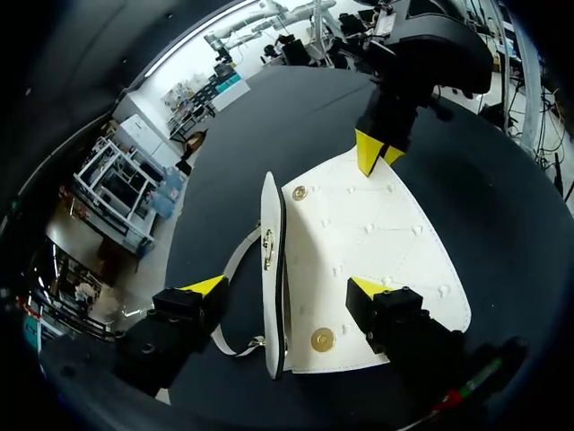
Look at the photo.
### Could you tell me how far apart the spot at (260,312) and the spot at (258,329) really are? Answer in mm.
21 millimeters

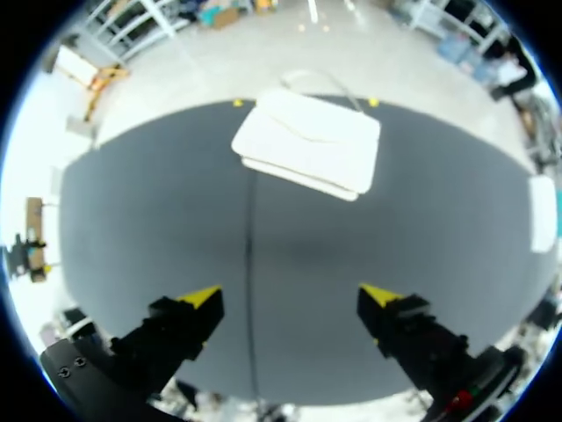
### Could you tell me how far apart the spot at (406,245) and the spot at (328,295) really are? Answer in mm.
160 millimeters

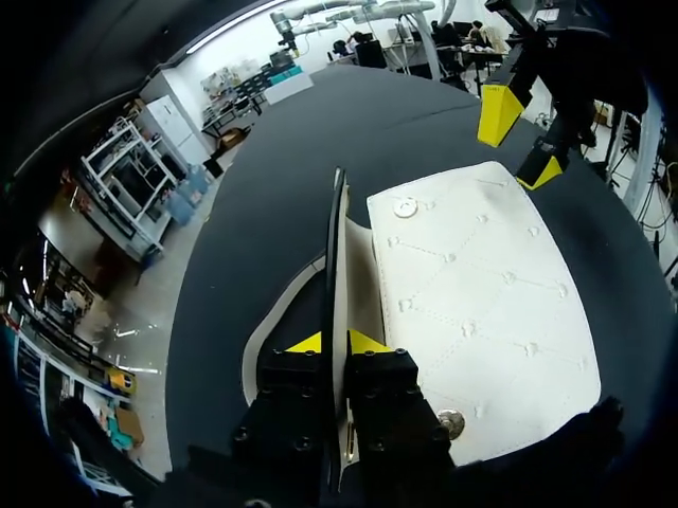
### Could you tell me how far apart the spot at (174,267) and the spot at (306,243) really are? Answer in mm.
2726 millimeters

